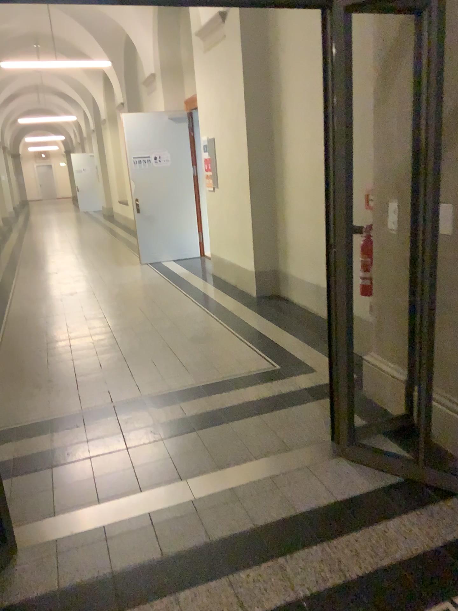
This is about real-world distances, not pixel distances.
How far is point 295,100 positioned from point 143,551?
13.5ft

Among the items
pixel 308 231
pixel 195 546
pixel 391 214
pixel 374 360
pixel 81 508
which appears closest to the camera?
pixel 195 546

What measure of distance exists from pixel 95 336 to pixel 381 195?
9.84 feet

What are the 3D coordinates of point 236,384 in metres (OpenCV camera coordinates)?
(0.06, 0.60, 3.56)

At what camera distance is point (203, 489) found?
2422 millimetres

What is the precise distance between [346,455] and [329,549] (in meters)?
0.64

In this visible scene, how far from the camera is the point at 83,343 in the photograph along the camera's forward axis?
4594 millimetres

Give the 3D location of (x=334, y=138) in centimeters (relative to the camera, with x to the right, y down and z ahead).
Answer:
(46, -69, 218)

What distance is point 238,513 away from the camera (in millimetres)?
2236

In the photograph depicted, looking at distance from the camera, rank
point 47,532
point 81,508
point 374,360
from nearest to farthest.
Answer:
point 47,532
point 81,508
point 374,360

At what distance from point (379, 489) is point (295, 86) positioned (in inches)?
148

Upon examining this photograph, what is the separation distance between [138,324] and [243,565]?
10.7 feet

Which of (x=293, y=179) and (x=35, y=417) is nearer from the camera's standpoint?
(x=35, y=417)

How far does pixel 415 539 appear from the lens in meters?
2.00

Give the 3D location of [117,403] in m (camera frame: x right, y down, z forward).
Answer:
(-0.74, 0.70, 3.39)

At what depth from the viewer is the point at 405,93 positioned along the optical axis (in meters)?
2.48

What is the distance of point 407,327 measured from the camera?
8.35 ft

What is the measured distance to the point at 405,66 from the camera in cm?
246

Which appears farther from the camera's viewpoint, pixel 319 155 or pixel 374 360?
pixel 319 155

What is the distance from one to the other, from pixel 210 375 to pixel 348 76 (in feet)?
7.58

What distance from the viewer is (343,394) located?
2.48 m

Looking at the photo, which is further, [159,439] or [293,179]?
[293,179]

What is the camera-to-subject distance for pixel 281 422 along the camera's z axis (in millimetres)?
2980
